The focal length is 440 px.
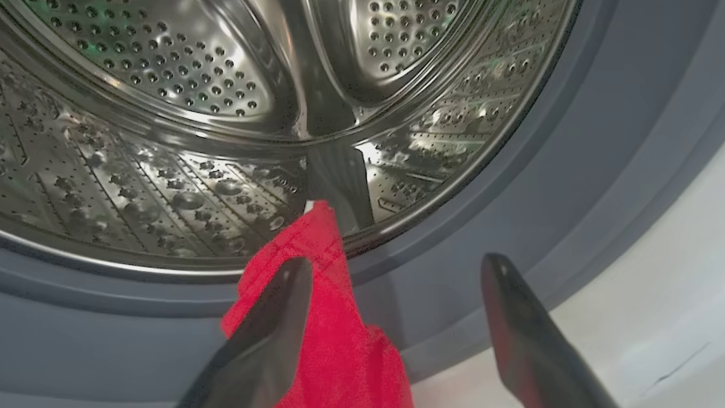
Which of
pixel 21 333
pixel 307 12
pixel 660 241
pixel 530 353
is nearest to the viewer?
pixel 530 353

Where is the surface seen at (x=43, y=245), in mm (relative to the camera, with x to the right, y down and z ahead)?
(-159, 21, 227)

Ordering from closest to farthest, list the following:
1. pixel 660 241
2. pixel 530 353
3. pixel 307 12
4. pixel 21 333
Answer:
pixel 530 353 → pixel 660 241 → pixel 21 333 → pixel 307 12

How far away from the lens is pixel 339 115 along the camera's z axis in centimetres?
48.0

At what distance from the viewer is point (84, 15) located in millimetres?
370

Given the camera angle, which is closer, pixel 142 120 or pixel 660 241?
pixel 660 241

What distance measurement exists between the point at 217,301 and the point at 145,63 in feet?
0.92

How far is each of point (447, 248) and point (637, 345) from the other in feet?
0.30

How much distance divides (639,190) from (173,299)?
0.21 m

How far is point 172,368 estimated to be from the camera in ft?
0.65

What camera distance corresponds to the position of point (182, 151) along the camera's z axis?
0.43m

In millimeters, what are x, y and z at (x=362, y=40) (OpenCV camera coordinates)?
(0, -161, 432)

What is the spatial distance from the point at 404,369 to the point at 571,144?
0.10 m

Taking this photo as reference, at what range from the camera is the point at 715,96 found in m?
0.10

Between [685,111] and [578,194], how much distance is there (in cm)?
3.9

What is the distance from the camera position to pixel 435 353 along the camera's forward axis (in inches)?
6.58

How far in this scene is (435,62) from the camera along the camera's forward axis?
43.3cm

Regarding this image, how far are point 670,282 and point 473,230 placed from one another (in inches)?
2.91

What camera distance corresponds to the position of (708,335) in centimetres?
16.3

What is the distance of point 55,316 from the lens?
203mm

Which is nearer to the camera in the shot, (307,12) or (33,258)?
(33,258)

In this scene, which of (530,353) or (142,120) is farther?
(142,120)

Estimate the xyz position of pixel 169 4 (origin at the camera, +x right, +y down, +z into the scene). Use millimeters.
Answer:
(-168, -174, 389)
